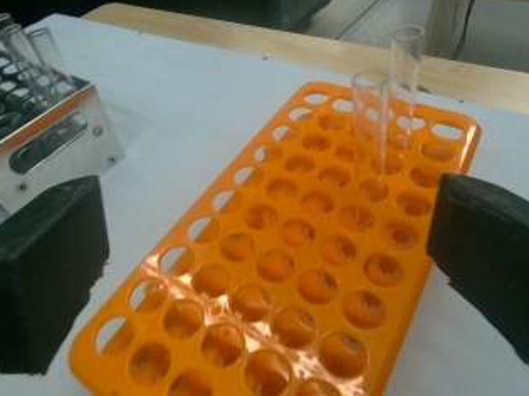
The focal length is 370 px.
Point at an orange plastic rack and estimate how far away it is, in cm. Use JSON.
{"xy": [262, 307], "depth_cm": 16.5}
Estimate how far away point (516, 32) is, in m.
1.603
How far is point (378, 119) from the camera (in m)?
0.164
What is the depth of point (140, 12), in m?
0.600
